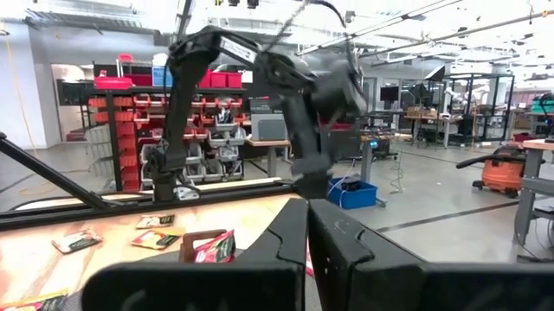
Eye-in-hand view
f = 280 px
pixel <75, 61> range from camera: 178.1 in
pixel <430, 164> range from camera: 174.8 in
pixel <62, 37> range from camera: 174.3 in
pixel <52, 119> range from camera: 178.1 in
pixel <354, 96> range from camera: 16.3 in
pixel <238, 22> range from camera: 178.2 in
